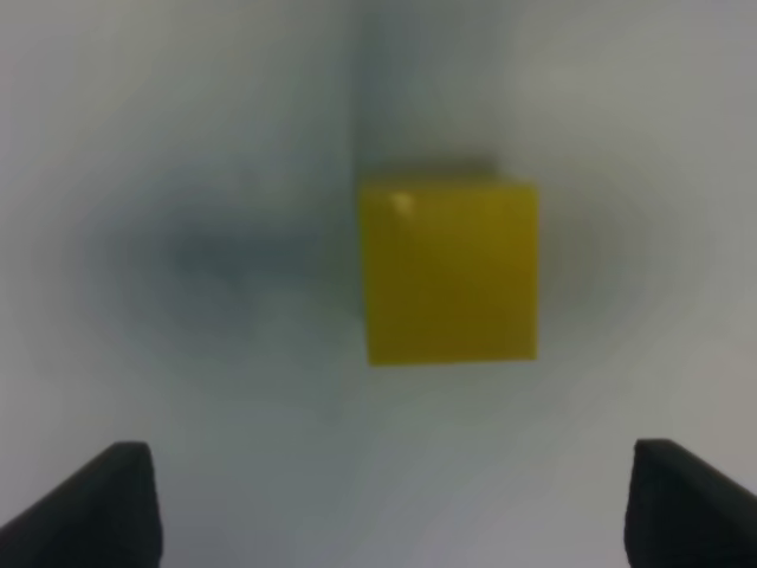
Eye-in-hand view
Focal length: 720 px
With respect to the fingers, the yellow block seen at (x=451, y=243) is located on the right.
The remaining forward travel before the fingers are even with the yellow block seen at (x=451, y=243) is 0.057 metres.
